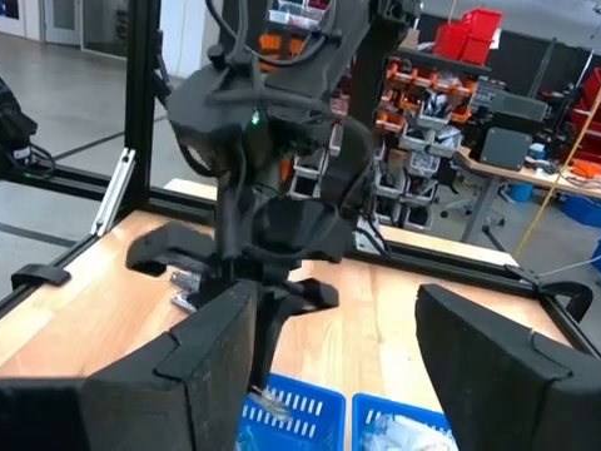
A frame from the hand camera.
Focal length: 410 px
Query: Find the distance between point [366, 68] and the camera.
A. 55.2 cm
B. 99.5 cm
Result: A.
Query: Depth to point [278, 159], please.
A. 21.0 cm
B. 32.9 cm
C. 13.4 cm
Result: B.
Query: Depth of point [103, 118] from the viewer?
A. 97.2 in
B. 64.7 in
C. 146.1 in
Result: C.
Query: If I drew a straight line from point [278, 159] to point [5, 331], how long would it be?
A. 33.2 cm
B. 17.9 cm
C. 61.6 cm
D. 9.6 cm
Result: A.
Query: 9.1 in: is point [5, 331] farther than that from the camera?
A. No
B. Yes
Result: B.
